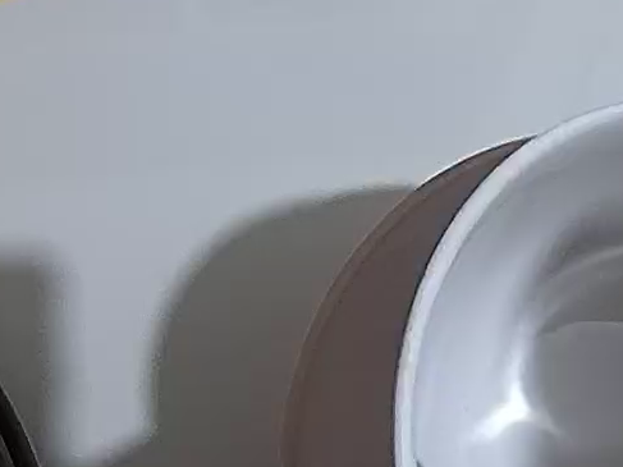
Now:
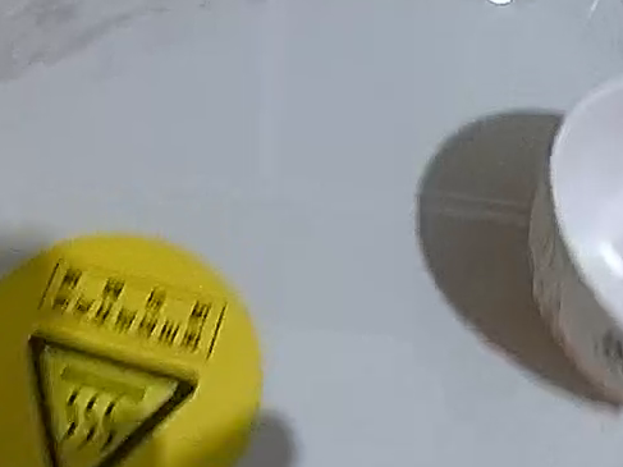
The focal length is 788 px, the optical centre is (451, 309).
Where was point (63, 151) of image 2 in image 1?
out of view
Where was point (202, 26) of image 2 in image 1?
out of view
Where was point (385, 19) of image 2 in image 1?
out of view
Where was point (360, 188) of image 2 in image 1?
out of view
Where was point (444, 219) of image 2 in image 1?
out of view
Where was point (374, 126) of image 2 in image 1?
out of view
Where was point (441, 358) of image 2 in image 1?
out of view
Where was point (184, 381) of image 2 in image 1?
out of view
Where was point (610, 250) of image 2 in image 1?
out of view
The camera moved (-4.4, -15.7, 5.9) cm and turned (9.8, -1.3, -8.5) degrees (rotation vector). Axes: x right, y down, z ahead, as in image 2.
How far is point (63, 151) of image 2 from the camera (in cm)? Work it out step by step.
Same point in image 1: out of view, so can't triangulate
Depth by eye ≈ 25.1 cm
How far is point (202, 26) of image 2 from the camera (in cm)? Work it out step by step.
Same point in image 1: out of view, so can't triangulate
Depth by eye ≈ 29.1 cm
